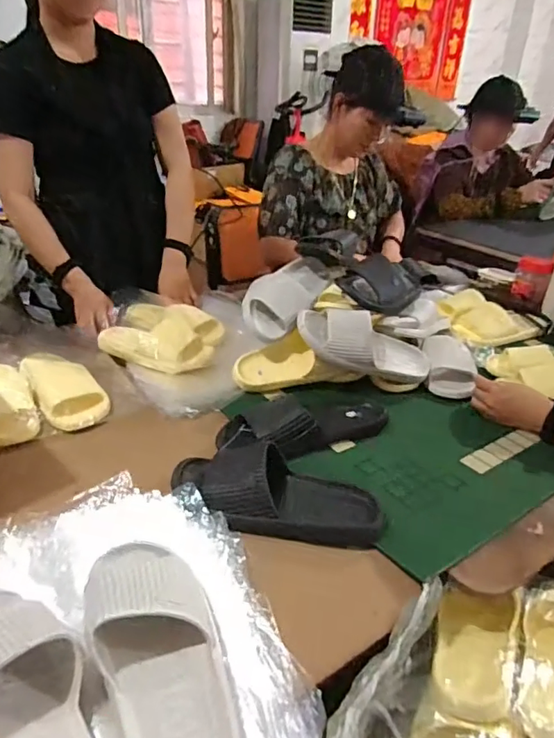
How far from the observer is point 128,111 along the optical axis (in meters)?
1.275

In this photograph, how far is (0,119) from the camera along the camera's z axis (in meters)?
1.124

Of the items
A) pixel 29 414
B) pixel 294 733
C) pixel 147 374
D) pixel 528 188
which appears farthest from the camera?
pixel 528 188

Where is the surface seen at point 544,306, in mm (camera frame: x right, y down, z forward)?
(740, -174, 1447)

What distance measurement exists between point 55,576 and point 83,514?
8.1 cm

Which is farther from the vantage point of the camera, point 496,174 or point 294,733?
point 496,174

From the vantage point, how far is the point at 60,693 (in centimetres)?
44.8

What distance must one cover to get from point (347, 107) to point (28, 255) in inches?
39.77

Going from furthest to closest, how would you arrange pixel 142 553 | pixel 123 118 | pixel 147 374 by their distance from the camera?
pixel 123 118 > pixel 147 374 > pixel 142 553

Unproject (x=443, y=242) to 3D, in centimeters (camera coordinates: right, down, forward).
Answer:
(58.6, -44.7, 184.4)

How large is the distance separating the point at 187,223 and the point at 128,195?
180 millimetres

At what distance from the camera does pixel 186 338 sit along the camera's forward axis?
3.337ft

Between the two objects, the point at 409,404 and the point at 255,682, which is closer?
the point at 255,682

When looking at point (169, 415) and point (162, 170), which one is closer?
point (169, 415)

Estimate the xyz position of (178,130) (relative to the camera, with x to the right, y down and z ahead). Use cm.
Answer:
(-24.0, -58.0, 126.9)

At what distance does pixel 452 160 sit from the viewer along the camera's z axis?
2274mm

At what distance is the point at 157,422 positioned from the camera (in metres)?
0.884

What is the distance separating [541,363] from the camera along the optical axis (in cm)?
108.3

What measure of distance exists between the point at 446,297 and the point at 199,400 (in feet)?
2.616

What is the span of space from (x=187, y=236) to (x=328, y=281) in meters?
0.399

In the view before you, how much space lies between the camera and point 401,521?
713 millimetres

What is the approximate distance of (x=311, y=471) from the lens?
763 millimetres

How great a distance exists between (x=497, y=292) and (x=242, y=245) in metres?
0.977
